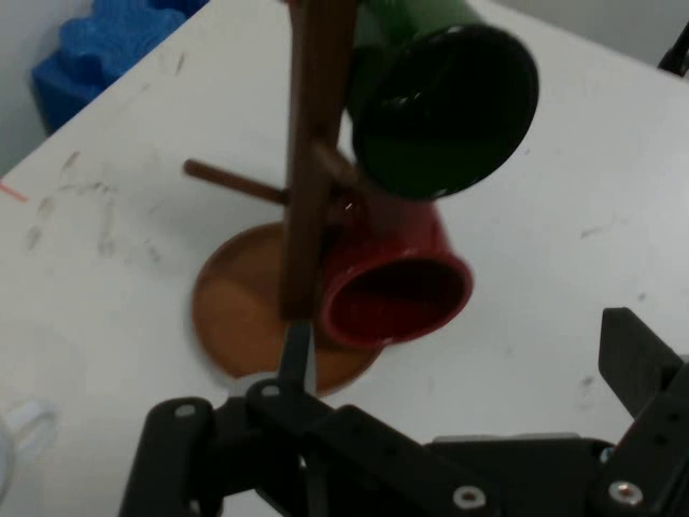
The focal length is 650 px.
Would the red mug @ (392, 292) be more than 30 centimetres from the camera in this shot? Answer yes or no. yes
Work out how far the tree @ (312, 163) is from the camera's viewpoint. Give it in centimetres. 33.7 centimetres
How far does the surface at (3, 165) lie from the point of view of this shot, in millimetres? 697 millimetres
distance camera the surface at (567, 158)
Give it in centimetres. 61.0 centimetres
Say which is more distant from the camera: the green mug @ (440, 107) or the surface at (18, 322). the surface at (18, 322)
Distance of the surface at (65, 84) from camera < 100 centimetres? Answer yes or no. yes
